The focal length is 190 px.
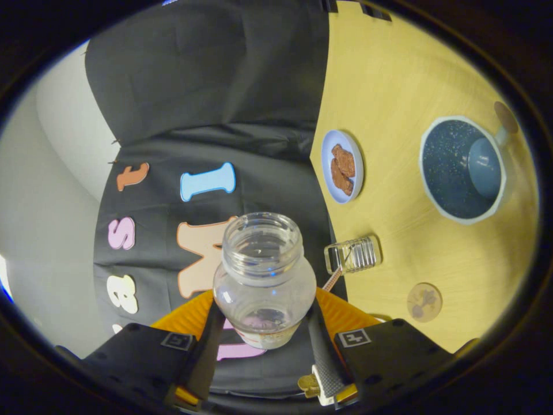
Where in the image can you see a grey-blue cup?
(483, 168)

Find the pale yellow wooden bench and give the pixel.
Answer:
(401,75)

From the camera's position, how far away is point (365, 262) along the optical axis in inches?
12.68

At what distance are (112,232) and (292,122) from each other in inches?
47.95

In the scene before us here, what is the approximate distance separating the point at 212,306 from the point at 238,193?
0.716 meters

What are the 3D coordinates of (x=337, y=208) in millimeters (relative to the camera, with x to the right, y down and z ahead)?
(179, 4, 532)

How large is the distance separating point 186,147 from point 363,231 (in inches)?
38.35

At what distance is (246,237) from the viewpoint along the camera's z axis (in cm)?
9.3

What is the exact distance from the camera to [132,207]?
81.2cm

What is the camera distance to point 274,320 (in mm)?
92

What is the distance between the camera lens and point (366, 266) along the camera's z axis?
12.69 inches

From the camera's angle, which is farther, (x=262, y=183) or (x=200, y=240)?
(x=262, y=183)

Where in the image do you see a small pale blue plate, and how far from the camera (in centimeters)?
(342, 166), 43.7 centimeters

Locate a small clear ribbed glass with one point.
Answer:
[353, 255]

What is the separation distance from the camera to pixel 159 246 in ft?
2.311

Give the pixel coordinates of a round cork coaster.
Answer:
(424,301)

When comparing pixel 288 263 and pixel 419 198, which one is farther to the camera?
pixel 419 198

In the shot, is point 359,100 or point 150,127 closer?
point 359,100

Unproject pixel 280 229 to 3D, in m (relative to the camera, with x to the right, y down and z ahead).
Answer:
(0.002, 0.013, 0.095)

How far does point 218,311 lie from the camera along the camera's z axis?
0.329 ft

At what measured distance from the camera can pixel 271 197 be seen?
0.775 meters

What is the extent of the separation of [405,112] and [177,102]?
958 mm
